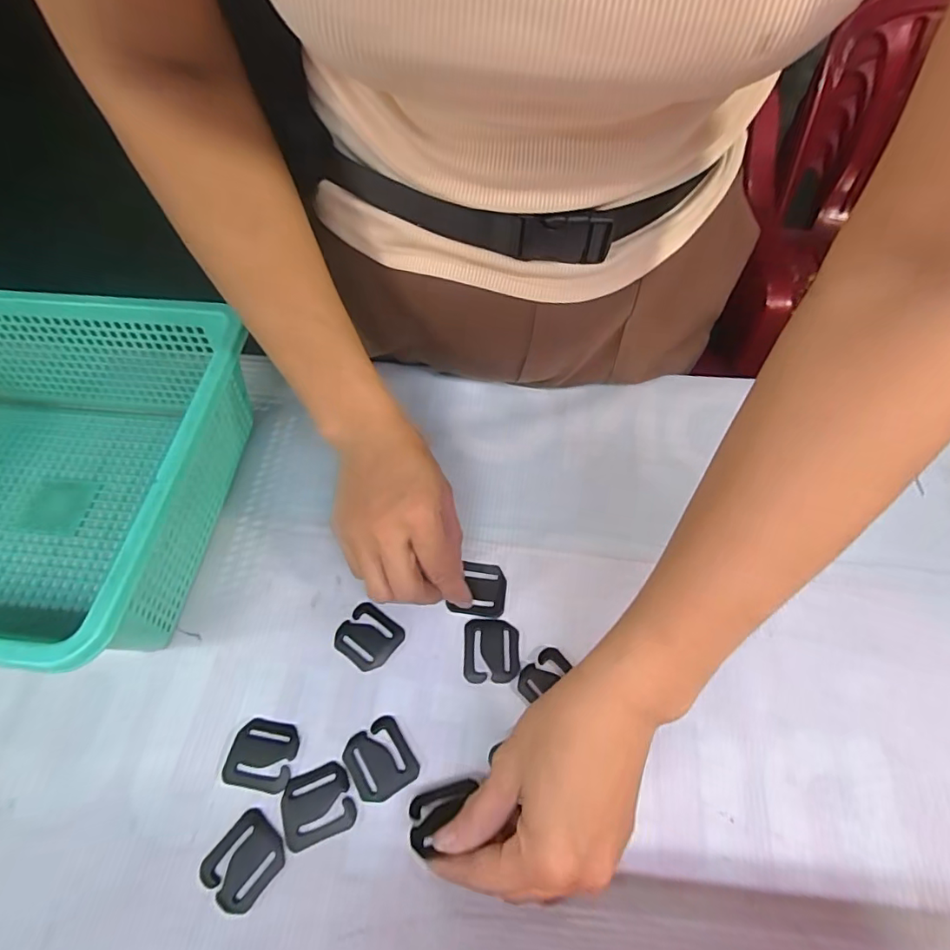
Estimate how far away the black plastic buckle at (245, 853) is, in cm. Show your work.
Edges: (277, 830), (215, 901)
Real span: about 5.0 cm
Span in the image = sqrt((277 - 215)^2 + (901 - 830)^2) = 94 px
Focal length: about 520 px
Depth = focal length * real span / span in the image = 520 * 5.0 / 94 = 27.7 cm
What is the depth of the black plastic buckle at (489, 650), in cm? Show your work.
Edges: (494, 619), (495, 683)
Real span: about 4.0 cm
Span in the image = sqrt((495 - 494)^2 + (683 - 619)^2) = 64 px
Depth = focal length * real span / span in the image = 520 * 4.0 / 64 = 32.5 cm
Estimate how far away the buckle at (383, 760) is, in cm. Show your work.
Edges: (359, 732), (393, 795)
Real span: about 4.2 cm
Span in the image = sqrt((393 - 359)^2 + (795 - 732)^2) = 72 px
Depth = focal length * real span / span in the image = 520 * 4.2 / 72 = 30.3 cm
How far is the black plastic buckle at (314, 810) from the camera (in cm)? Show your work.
Edges: (284, 833), (355, 803)
Real span: about 4.3 cm
Span in the image = sqrt((355 - 284)^2 + (833 - 803)^2) = 77 px
Depth = focal length * real span / span in the image = 520 * 4.3 / 77 = 29.0 cm
